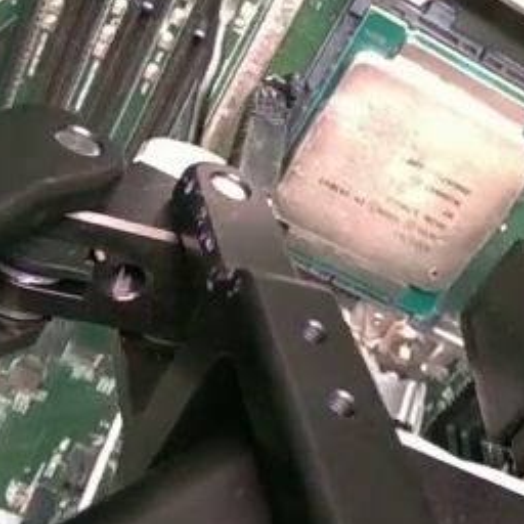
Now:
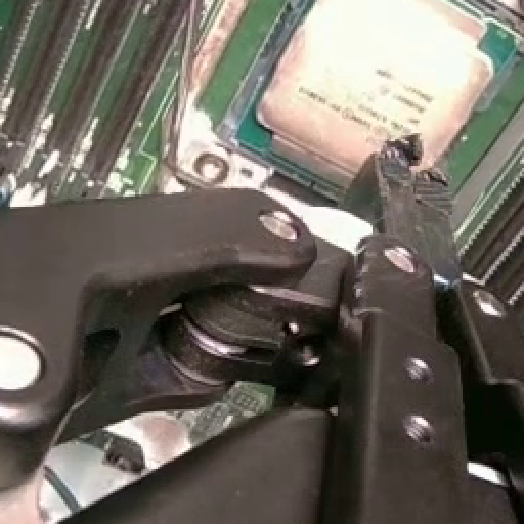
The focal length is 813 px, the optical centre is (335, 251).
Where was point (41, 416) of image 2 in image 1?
on the gripper
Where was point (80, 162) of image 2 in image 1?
hidden
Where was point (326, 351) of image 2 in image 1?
moved
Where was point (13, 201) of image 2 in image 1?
out of view
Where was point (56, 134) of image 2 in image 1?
hidden
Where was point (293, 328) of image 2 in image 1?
moved
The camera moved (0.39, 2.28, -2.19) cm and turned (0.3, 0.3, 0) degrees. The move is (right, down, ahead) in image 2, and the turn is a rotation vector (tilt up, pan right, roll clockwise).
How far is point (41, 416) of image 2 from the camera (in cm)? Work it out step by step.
Same point in image 1: it moves with the camera, so can't triangulate
Estimated depth ≈ 6.7 cm
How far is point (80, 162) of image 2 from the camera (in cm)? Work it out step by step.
Same point in image 1: hidden, so can't triangulate
Estimated depth ≈ 19.5 cm
